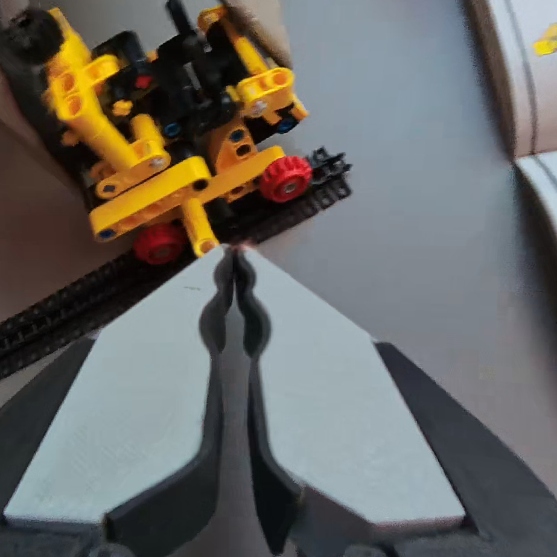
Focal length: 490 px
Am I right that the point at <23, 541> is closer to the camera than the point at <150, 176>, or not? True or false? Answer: true
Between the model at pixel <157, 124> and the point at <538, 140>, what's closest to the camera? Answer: model at pixel <157, 124>
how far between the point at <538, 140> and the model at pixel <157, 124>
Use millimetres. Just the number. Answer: 118
